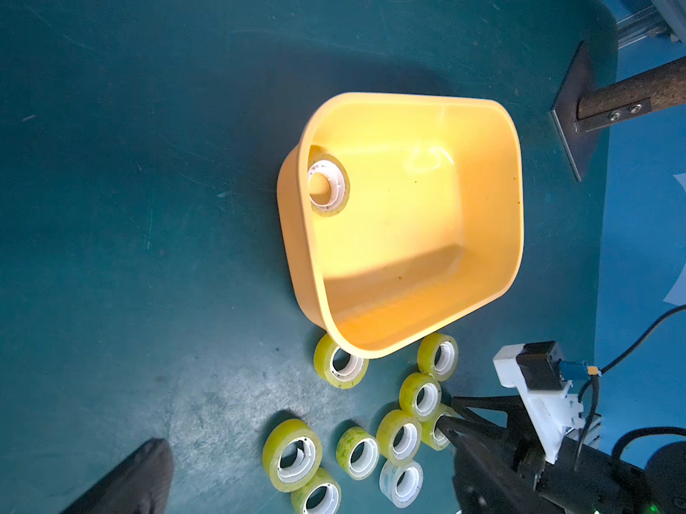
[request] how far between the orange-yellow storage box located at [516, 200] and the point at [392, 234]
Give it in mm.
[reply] Approximately 123 millimetres.
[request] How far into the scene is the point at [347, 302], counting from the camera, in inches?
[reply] Depth: 10.4 inches.
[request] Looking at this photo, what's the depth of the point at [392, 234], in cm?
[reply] That's 29.1 centimetres.
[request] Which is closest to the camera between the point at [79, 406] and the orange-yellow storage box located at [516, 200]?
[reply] The point at [79, 406] is the nearer one.
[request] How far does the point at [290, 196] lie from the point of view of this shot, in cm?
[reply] The camera is 18.4 centimetres from the point at [290, 196].
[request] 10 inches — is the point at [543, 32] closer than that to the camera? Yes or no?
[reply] No.
